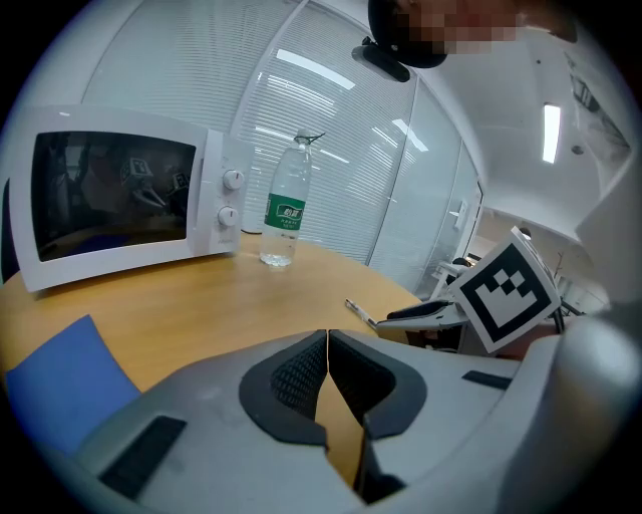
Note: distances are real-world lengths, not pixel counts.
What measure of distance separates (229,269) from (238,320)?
14.7 centimetres

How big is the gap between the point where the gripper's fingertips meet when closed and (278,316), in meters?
0.119

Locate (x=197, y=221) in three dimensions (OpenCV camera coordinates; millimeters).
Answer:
(-223, -62, 219)

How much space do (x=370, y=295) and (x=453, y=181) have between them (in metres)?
1.996

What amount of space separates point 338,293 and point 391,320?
14.1 cm

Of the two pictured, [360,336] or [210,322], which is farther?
[210,322]

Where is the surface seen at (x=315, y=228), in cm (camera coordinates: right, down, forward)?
(-5.0, -16.9, 90.6)

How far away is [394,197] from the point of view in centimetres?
108.4

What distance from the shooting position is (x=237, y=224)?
30.6 cm

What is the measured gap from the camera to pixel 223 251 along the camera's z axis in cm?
30.0

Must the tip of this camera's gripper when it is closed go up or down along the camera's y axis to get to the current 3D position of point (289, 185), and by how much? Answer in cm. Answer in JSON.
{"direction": "up", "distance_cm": 20.5}

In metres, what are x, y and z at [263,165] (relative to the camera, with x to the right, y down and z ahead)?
(-0.299, -0.452, 0.657)

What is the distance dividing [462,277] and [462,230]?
268.3 centimetres

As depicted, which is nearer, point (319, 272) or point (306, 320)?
point (306, 320)

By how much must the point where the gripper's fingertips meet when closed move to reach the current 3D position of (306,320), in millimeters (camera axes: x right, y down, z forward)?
(-33, 39, 98)

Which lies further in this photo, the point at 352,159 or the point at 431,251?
the point at 431,251

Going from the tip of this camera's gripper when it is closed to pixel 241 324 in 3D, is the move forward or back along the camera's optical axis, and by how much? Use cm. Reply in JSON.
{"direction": "forward", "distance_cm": 5.6}

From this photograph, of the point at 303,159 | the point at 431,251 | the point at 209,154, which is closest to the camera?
the point at 209,154

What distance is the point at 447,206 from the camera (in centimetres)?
143.5

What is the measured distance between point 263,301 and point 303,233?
692mm

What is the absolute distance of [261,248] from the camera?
0.352 meters

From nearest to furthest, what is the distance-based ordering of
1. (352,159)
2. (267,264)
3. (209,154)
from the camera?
(209,154)
(267,264)
(352,159)

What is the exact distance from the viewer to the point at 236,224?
0.997 ft

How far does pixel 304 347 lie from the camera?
77 millimetres

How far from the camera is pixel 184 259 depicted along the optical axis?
0.252 m

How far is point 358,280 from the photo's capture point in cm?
39.3

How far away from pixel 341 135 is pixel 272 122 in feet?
1.322
